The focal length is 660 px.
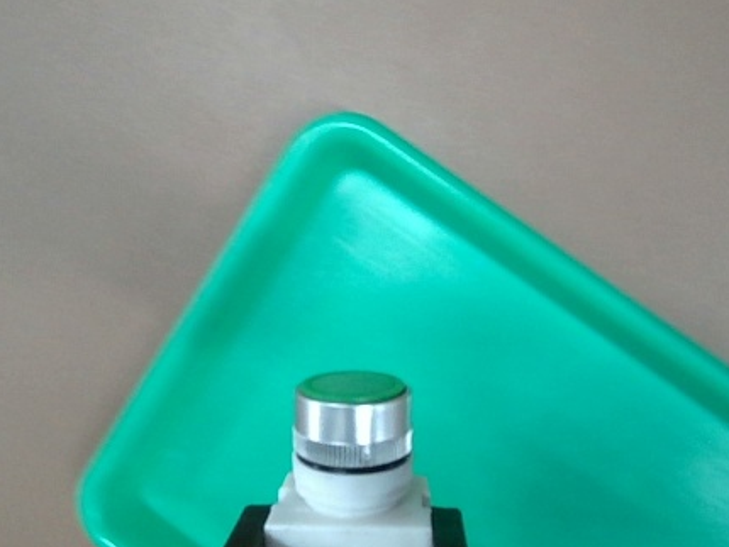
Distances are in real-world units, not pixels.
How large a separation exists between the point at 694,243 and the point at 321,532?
23.0cm

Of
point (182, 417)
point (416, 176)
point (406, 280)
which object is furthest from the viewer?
point (182, 417)

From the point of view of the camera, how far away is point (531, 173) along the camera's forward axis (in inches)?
11.85

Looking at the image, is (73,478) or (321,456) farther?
(73,478)

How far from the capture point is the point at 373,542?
0.135 meters

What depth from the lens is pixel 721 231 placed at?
0.287m

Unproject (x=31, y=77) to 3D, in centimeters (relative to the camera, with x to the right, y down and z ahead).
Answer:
(-16.7, -9.8, 34.3)

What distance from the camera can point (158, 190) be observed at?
1.098ft

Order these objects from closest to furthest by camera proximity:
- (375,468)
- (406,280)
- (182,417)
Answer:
(375,468)
(406,280)
(182,417)

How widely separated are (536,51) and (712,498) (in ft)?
0.729

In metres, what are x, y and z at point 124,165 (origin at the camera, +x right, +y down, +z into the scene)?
(-0.119, -0.053, 0.337)

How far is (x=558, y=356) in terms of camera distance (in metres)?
0.304

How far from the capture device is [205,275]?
1.094 ft

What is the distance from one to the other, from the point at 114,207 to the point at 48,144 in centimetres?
4.7

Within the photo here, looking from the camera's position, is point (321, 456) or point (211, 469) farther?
point (211, 469)

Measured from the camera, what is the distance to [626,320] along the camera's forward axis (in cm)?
27.8

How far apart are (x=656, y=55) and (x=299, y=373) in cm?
22.0

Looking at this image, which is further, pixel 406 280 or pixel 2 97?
pixel 2 97

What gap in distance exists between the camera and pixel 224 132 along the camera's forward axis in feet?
1.072

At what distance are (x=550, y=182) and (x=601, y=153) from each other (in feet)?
0.083

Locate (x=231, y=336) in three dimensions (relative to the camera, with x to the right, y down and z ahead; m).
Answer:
(-0.066, 0.032, 0.331)

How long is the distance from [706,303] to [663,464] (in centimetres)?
7.8

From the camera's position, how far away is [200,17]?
1.068 feet
